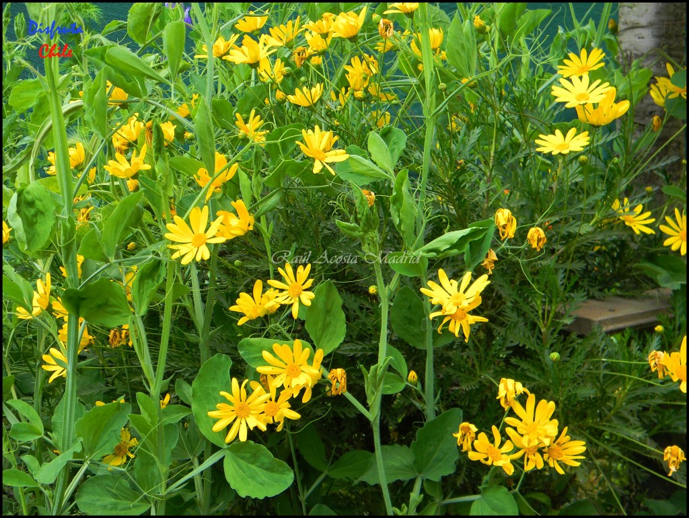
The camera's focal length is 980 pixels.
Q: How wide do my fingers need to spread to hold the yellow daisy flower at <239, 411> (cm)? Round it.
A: roughly 5 cm
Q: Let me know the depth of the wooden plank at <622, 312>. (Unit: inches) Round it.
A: Looks like 44 in.
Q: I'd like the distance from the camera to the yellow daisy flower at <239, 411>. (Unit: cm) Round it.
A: Roughly 79 cm.
